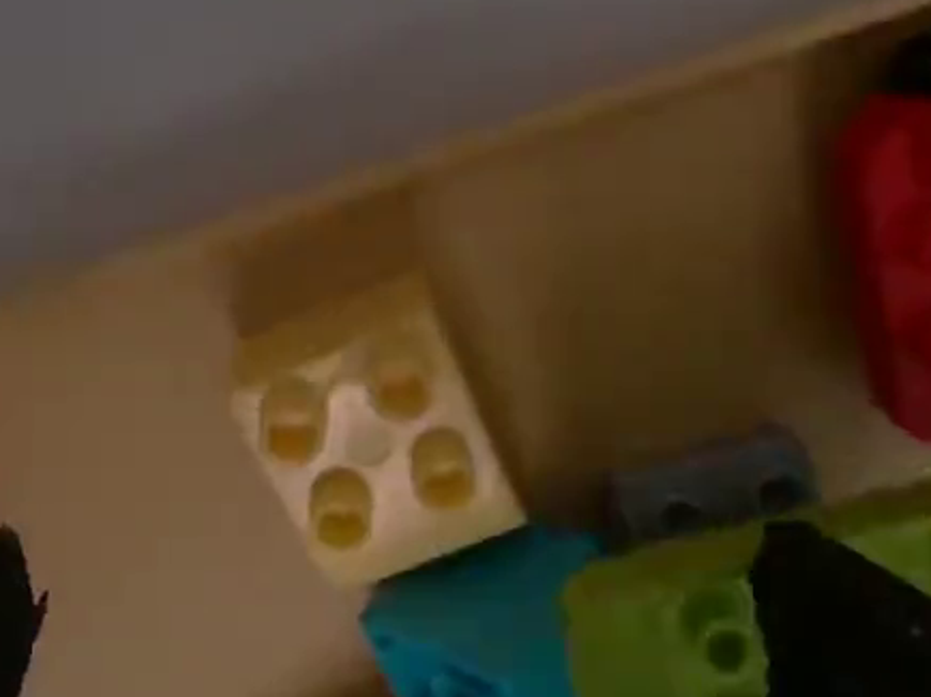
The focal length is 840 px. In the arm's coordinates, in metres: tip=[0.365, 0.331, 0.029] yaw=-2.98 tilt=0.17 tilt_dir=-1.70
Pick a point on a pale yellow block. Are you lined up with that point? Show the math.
Pale yellow block: at (372, 429)
Going straight down, the gripper lands at: (387, 446)
Offset right in the picture ≈ -0.001 m
Offset up in the picture ≈ 0.003 m
Picture right, in the arm's axes = (cos(yaw), sin(yaw)) = (cos(-2.98), sin(-2.98)) = (-0.987, -0.161)
Picture up, in the arm's axes = (-sin(yaw), cos(yaw)) = (0.161, -0.987)
Move = offset right × picture right + offset up × picture up = -0.001 × (-0.987, -0.161) + 0.003 × (0.161, -0.987) = (0.001, -0.003) m
Goal = tip + move = (0.365, 0.331) + (0.001, -0.003) = (0.366, 0.328) m
Length of the move = √(0.001² + (-0.003)²) = 0.003 m
Lined up (within 0.02 m)? 0.003 < 0.02, so yes
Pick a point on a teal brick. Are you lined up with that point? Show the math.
Teal brick: at (483, 659)
Going straight down, the gripper lands at: (387, 446)
Offset right in the picture ≈ 0.014 m
Offset up in the picture ≈ -0.032 m
Picture right, in the arm's axes = (cos(yaw), sin(yaw)) = (cos(-2.98), sin(-2.98)) = (-0.987, -0.161)
Picture up, in the arm's axes = (-sin(yaw), cos(yaw)) = (0.161, -0.987)
Move = offset right × picture right + offset up × picture up = 0.014 × (-0.987, -0.161) + (-0.032) × (0.161, -0.987) = (-0.019, 0.029) m
Goal = tip + move = (0.365, 0.331) + (-0.019, 0.029) = (0.346, 0.360) m
Length of the move = √((-0.019)² + 0.029²) = 0.035 m
Lined up (within 0.02 m)? 0.035 ≥ 0.02, so no
